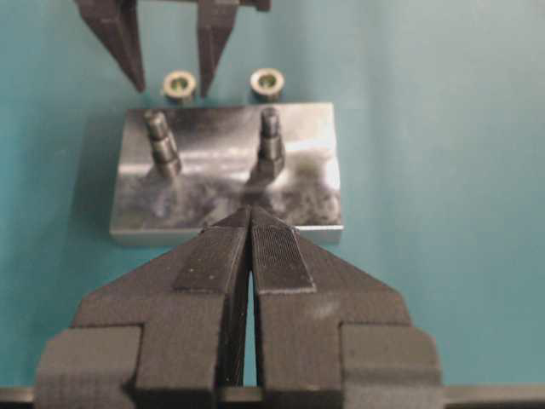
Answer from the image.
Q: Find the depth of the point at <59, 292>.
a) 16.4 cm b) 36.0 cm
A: b
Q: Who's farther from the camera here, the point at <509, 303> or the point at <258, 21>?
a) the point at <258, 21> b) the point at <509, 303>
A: a
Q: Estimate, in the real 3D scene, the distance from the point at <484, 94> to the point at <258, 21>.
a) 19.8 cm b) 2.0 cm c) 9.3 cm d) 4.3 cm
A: a
